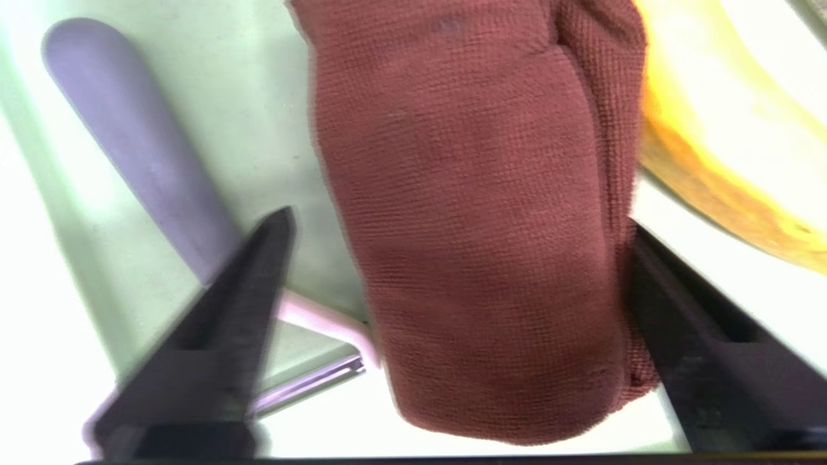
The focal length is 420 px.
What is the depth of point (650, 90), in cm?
10.8
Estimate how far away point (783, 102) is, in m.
0.107
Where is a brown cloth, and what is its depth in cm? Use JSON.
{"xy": [478, 91], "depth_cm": 8.6}
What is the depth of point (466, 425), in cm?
11.1
